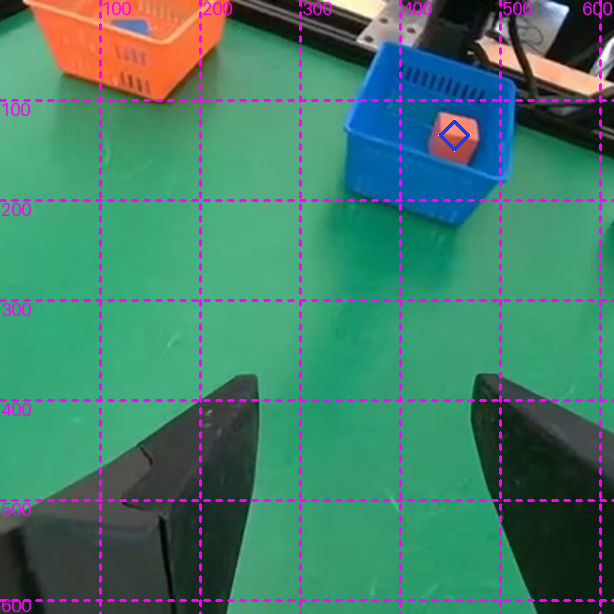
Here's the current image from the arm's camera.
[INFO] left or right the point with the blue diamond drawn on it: Right
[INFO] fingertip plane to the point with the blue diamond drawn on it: 35.2cm
